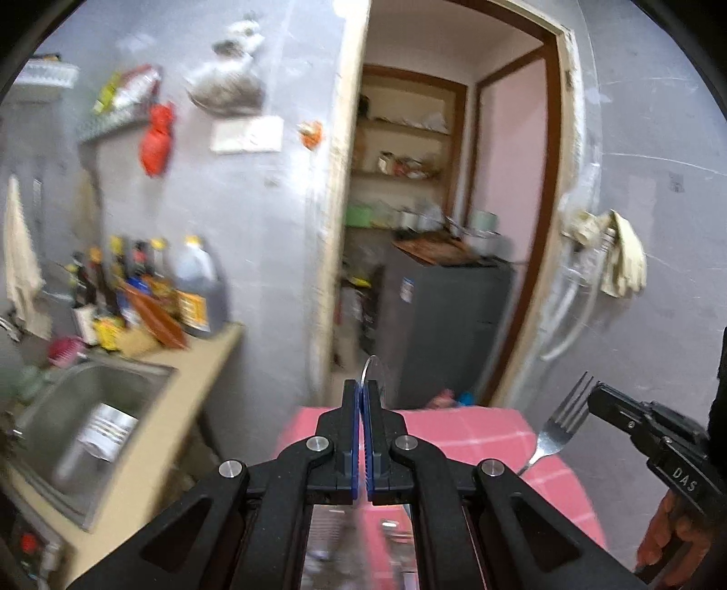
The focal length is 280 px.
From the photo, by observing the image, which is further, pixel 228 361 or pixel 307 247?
pixel 228 361

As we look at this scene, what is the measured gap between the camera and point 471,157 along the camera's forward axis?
1.541 meters

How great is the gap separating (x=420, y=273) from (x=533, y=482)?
34.49 inches

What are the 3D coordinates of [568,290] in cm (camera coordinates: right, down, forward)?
(62.0, -7.8, 66.1)

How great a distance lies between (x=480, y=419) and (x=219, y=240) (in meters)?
0.725

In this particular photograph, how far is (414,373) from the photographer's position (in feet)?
4.274

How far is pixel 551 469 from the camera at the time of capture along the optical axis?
1.178 ft

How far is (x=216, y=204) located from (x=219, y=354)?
36.8cm

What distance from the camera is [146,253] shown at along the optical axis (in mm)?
595

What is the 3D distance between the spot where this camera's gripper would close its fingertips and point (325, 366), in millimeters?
725

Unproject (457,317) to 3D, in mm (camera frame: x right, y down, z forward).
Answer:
(437, 3, 1203)

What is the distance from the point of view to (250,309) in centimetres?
72.2

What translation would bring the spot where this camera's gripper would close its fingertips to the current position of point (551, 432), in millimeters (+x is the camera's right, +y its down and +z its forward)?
(136, 47, 21)

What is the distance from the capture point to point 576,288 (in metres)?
0.653

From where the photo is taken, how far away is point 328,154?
0.577m

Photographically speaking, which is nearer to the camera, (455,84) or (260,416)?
(260,416)

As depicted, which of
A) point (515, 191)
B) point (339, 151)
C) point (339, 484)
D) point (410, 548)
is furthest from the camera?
point (515, 191)

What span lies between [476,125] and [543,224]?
118.1 cm

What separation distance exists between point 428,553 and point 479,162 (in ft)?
6.358

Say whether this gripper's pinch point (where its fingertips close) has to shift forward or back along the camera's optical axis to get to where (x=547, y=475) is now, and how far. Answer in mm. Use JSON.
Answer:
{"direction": "forward", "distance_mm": 218}

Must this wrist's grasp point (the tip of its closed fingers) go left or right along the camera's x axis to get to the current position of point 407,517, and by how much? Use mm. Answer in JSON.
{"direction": "right", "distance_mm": 68}

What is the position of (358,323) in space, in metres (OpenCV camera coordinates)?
(-0.007, 0.046, 1.756)

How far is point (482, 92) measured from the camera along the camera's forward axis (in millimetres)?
1286

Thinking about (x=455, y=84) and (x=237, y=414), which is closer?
(x=237, y=414)

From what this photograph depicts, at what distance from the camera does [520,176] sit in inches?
42.64

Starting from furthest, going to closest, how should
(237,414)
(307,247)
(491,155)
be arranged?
(491,155)
(237,414)
(307,247)

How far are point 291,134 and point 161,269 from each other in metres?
0.493
